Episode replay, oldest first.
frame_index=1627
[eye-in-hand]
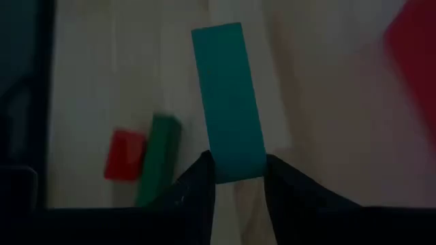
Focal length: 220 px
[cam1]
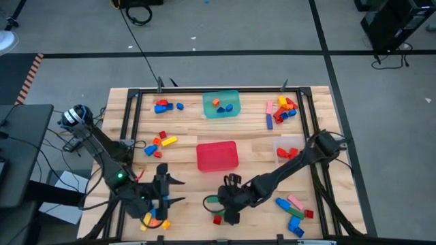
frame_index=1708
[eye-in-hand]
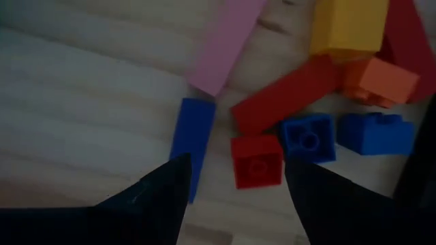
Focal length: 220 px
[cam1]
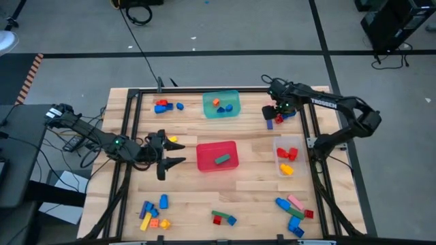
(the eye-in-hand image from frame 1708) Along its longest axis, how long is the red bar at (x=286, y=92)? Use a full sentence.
Measured along its longest side, the red bar at (x=286, y=92) is about 3 inches.
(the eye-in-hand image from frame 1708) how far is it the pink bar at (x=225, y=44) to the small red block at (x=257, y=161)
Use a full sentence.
Taking depth into account, the pink bar at (x=225, y=44) and the small red block at (x=257, y=161) are 3 inches apart.
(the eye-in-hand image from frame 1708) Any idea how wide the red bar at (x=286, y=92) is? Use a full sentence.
The red bar at (x=286, y=92) is roughly 1 inch across.
